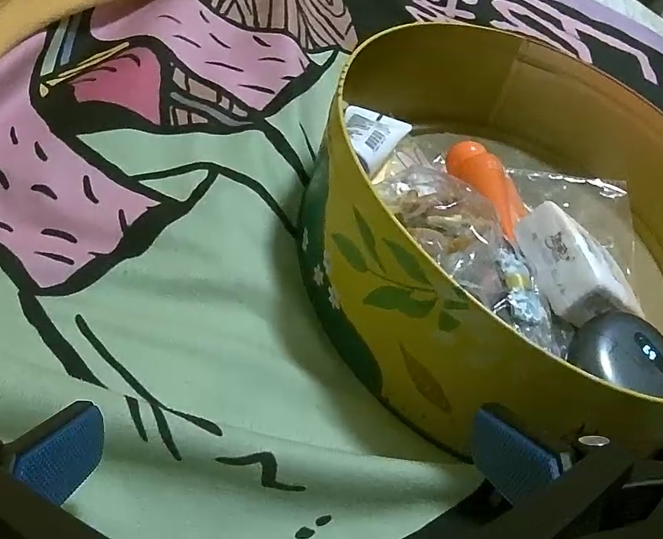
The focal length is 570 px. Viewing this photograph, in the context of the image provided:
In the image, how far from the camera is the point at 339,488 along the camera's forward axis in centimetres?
20.4

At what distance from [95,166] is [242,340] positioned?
0.417ft

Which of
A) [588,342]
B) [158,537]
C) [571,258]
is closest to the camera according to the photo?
[158,537]

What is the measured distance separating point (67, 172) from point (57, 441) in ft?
0.656

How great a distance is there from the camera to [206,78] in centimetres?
35.6

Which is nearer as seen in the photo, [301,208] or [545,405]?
[545,405]

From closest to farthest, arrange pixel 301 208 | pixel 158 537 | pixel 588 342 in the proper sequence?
1. pixel 158 537
2. pixel 588 342
3. pixel 301 208

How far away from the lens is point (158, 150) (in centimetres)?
30.3

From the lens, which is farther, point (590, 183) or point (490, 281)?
point (590, 183)

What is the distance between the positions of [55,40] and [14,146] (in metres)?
0.103

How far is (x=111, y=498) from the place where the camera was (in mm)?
177

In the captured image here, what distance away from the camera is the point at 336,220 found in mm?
243

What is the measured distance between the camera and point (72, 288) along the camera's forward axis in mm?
233

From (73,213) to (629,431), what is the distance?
270 millimetres

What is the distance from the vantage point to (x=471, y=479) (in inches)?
8.70

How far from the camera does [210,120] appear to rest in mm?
326

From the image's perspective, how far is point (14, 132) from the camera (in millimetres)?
280

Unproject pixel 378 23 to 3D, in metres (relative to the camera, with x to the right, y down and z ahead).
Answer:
(0.044, -0.219, 0.474)

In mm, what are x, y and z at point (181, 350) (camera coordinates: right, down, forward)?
(-62, 34, 230)

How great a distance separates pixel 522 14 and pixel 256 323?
0.555m

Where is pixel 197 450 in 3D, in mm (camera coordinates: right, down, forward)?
(-47, 64, 190)

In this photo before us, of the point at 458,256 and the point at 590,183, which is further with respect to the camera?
the point at 590,183

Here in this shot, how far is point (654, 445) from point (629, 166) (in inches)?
9.50
